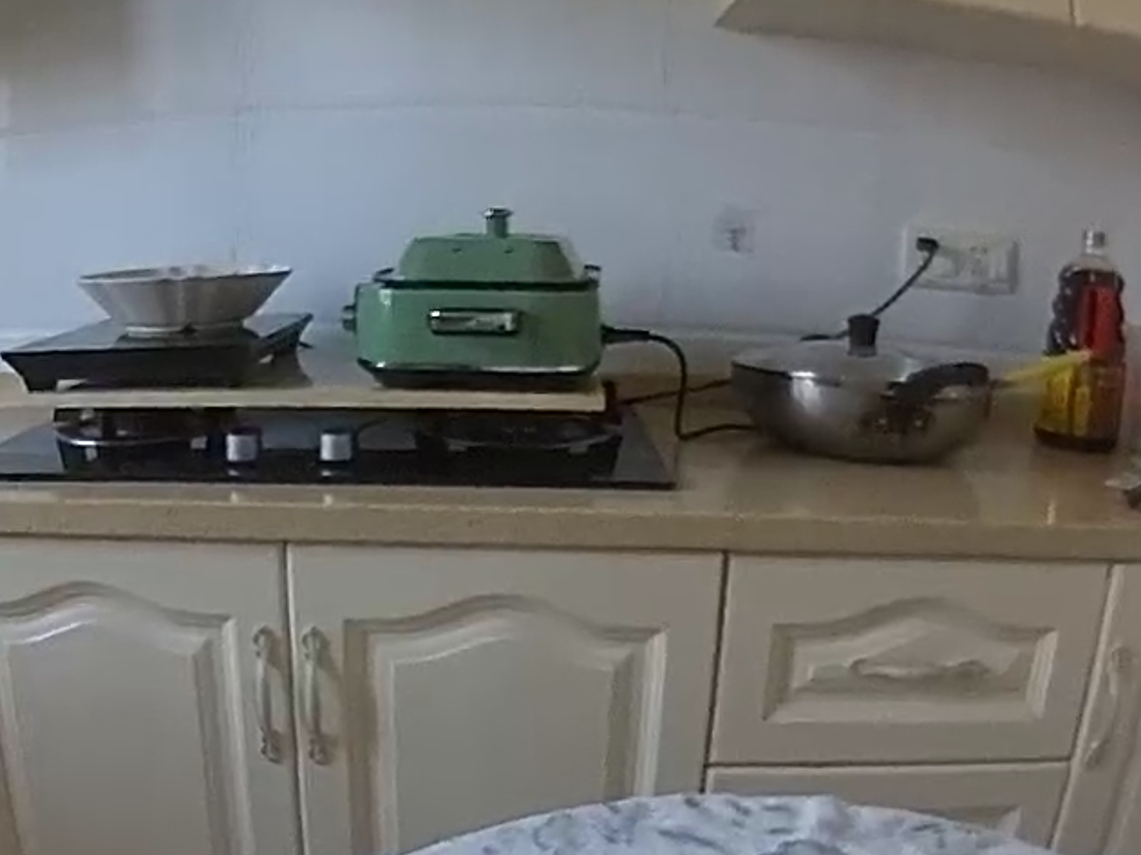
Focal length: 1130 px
Before I go further, how long is the green appliance?
23.0 centimetres.
Range to the green appliance?
101.8 centimetres.
